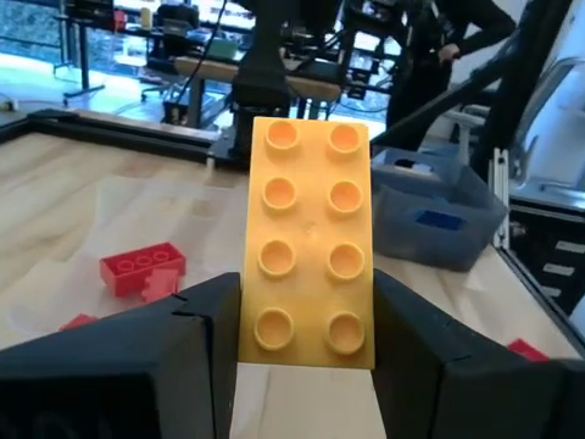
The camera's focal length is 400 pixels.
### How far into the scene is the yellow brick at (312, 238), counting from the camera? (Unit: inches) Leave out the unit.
3.8

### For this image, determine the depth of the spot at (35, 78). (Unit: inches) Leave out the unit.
155.8

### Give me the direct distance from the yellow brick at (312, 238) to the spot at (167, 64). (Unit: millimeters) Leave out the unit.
3848

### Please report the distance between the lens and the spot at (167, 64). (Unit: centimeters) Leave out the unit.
349.2

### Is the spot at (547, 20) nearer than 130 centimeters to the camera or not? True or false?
True.

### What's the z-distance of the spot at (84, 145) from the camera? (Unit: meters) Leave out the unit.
0.620

